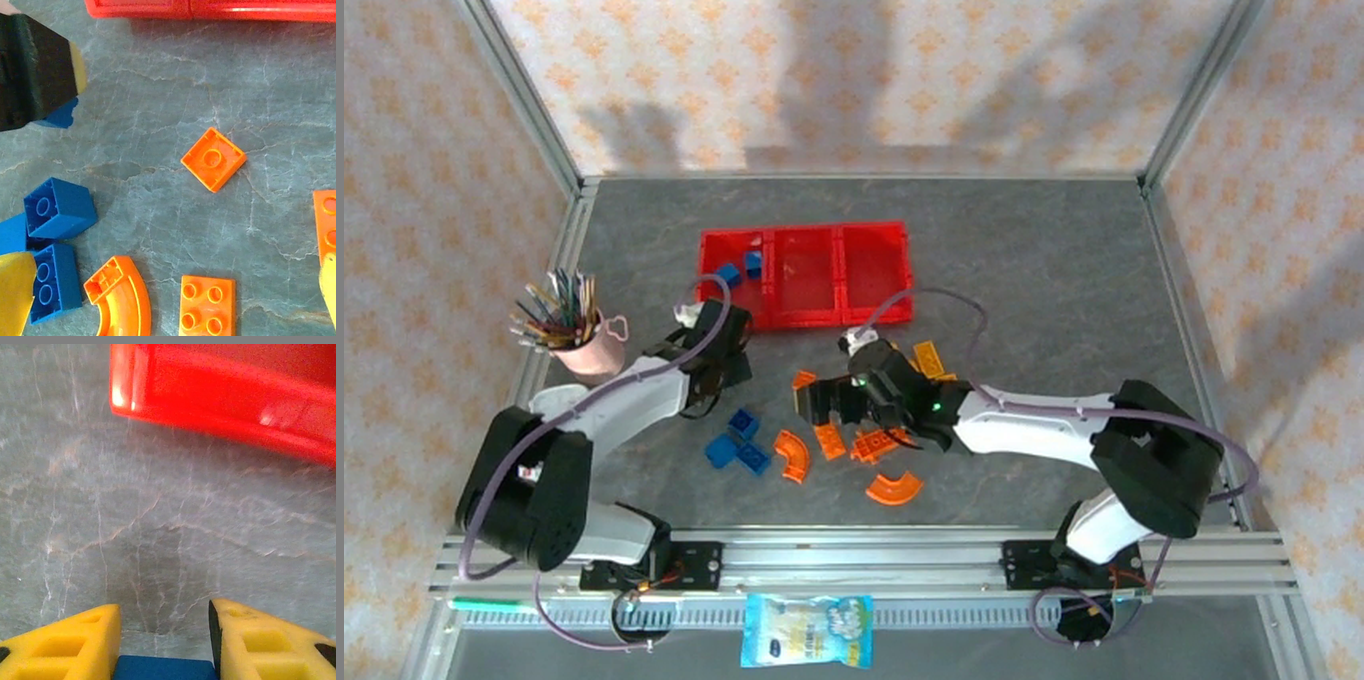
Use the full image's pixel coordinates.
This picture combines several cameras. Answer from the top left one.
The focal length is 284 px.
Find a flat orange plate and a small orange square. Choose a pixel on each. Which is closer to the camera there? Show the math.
Flat orange plate: pixel (207, 304), depth ≈ 16.2 cm
Small orange square: pixel (213, 159), depth ≈ 18.9 cm
Depths: 16.2 < 18.9
Closer: flat orange plate
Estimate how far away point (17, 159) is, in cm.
30.4
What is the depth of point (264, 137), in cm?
18.8
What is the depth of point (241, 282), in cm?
16.7
